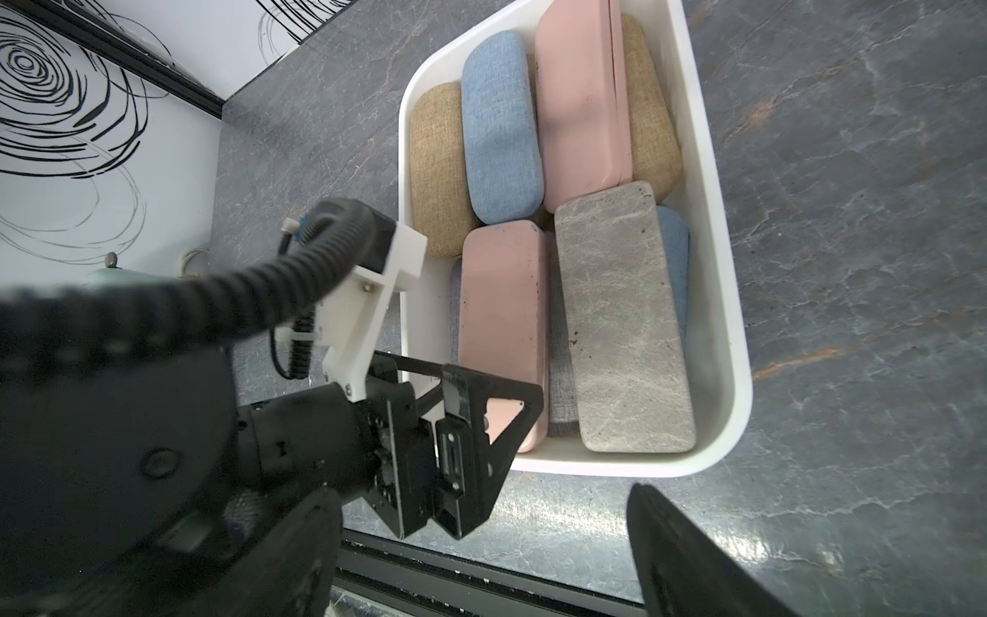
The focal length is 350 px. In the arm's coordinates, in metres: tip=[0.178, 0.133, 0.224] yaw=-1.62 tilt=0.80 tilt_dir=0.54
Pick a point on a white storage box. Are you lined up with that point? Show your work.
White storage box: at (567, 461)
Going straight down, the gripper lands at: (599, 431)
Error right in the image ≈ -0.022 m
Error up in the image ≈ -0.021 m
Image right, in the arm's axes = (cos(yaw), sin(yaw)) = (cos(-1.62), sin(-1.62)) = (-0.049, -0.999)
Image up, in the arm's axes = (-sin(yaw), cos(yaw)) = (0.999, -0.049)
Move = error right × image right + error up × image up = -0.022 × (-0.049, -0.999) + (-0.021) × (0.999, -0.049) = (-0.020, 0.023) m
Target = tip + move = (0.178, 0.133) + (-0.020, 0.023) = (0.158, 0.156) m
Distance to move = √((-0.020)² + 0.023²) = 0.030 m
Lined up (within 0.02 m)? 0.030 ≥ 0.02, so no
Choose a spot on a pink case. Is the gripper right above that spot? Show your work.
Pink case: at (581, 80)
Going straight down, the gripper lands at: (599, 431)
Error right in the image ≈ 0.000 m
Error up in the image ≈ 0.232 m
Image right, in the arm's axes = (cos(yaw), sin(yaw)) = (cos(-1.62), sin(-1.62)) = (-0.049, -0.999)
Image up, in the arm's axes = (-sin(yaw), cos(yaw)) = (0.999, -0.049)
Move = error right × image right + error up × image up = 0.000 × (-0.049, -0.999) + 0.232 × (0.999, -0.049) = (0.232, -0.011) m
Target = tip + move = (0.178, 0.133) + (0.232, -0.011) = (0.410, 0.122) m
Distance to move = √(0.232² + (-0.011)²) = 0.232 m
Lined up (within 0.02 m)? 0.232 ≥ 0.02, so no
